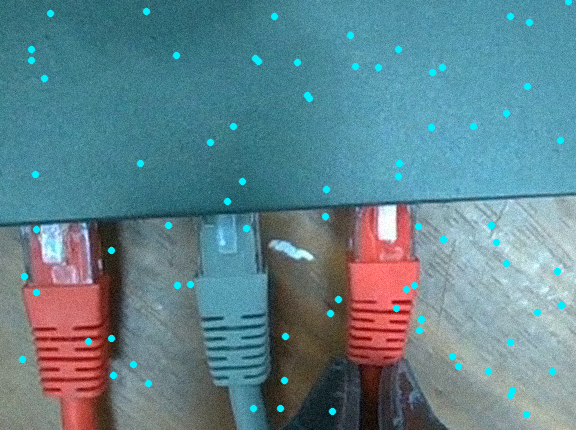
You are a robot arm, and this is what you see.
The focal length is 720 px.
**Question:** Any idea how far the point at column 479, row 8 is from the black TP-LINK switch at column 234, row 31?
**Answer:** Around 4 cm.

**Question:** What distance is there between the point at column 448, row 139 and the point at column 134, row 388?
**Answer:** 8 cm

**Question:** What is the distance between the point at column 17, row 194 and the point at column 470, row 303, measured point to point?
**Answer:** That's roughly 9 cm.

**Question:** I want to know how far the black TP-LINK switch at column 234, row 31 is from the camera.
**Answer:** The black TP-LINK switch at column 234, row 31 sits about 12 cm away.

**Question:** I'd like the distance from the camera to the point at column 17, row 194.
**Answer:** Depth: 12 cm.

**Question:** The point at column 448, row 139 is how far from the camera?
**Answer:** Close to 12 cm.

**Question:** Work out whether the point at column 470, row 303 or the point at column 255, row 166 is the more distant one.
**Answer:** The farther one is the point at column 470, row 303.

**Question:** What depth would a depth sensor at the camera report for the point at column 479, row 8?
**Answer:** The camera is 12 cm from the point at column 479, row 8.

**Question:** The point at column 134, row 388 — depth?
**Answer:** It's roughly 15 cm from the lens.

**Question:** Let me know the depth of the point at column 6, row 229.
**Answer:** 15 cm.

